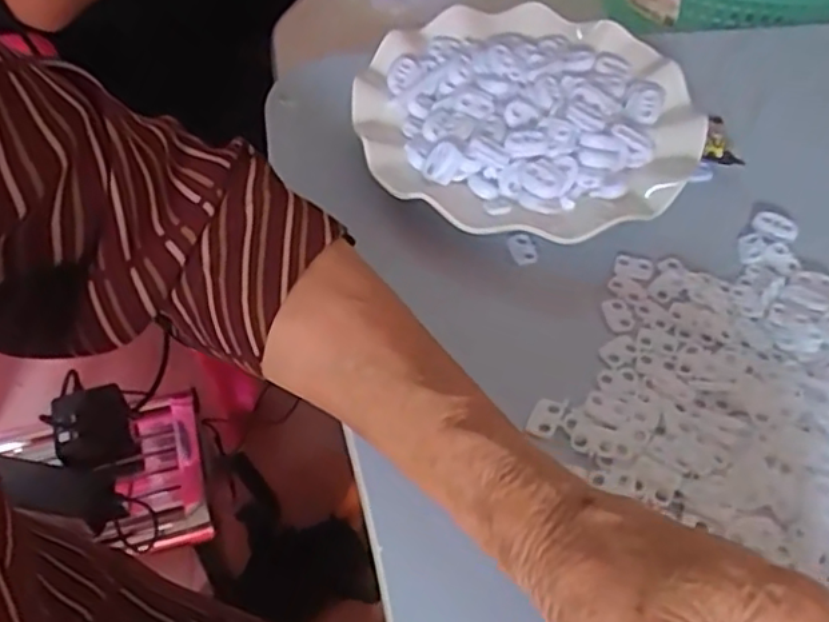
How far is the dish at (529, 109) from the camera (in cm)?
40.4
